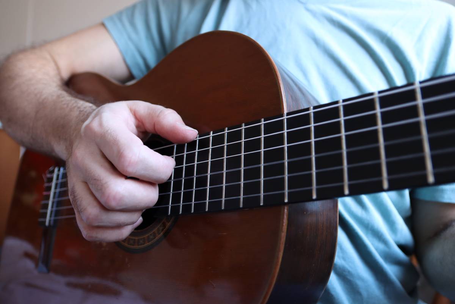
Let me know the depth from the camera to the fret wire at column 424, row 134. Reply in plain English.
The distance from the camera to the fret wire at column 424, row 134 comes out to 0.231 metres.

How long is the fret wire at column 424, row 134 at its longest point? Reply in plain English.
Lengthwise, the fret wire at column 424, row 134 comes in at around 0.058 metres.

